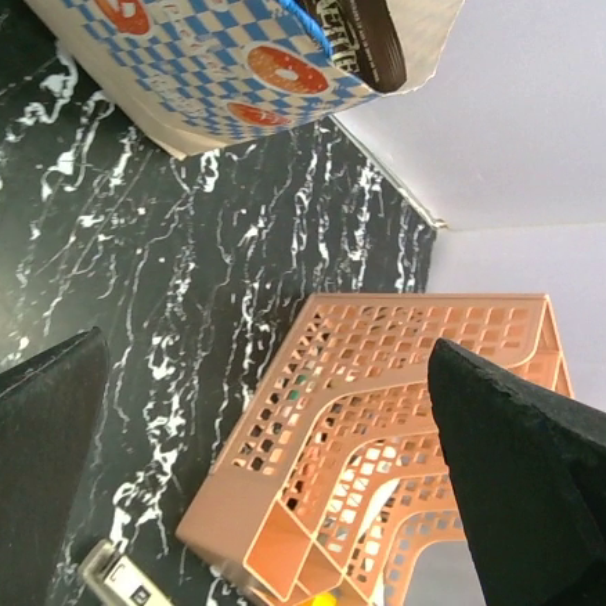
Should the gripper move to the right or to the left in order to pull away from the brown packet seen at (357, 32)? left
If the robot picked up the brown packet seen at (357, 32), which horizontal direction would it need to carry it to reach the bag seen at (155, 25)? left
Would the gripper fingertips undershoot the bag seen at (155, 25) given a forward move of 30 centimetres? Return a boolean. false
